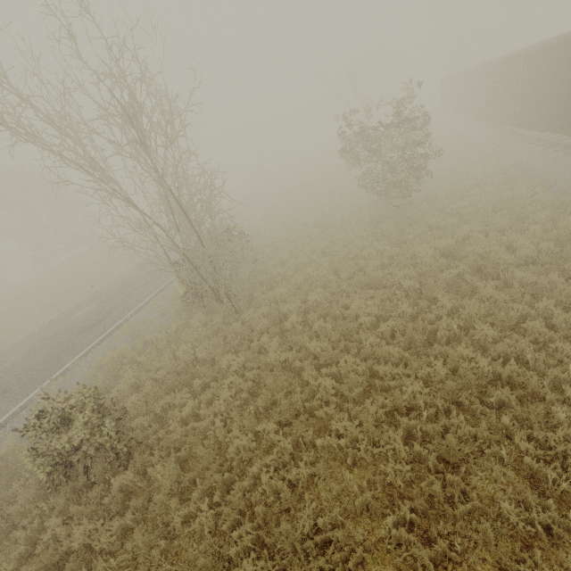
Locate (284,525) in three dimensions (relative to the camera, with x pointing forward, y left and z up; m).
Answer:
(4.29, 0.02, -3.62)

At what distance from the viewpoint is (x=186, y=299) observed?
12469 mm

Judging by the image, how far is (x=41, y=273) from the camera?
32438 millimetres

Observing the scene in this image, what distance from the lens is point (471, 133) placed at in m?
26.4

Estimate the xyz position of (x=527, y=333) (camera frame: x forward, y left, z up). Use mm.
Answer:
(6516, -5528, -1089)

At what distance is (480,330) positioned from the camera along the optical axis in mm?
6945

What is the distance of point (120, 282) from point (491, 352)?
20.5 metres

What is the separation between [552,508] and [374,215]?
1361 cm

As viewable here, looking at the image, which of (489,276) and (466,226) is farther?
(466,226)

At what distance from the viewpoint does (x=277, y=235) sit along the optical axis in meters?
17.2

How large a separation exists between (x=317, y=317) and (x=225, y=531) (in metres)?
5.88

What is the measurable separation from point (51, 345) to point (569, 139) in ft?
95.4

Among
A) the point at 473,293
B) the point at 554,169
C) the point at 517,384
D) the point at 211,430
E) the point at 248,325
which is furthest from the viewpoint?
the point at 554,169

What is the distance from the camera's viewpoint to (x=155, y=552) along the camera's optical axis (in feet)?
15.4

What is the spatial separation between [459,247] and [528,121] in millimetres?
12332

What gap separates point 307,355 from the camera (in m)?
7.79

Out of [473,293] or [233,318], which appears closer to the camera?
[473,293]

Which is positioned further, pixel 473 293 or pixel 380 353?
pixel 473 293

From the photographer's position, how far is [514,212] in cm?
1078

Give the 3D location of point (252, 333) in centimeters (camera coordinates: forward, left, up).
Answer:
(1016, 119, -170)

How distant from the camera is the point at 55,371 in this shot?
450 inches

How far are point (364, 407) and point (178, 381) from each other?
542cm

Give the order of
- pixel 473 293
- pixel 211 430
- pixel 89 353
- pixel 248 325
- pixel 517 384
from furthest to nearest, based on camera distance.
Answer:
pixel 89 353 → pixel 248 325 → pixel 473 293 → pixel 211 430 → pixel 517 384
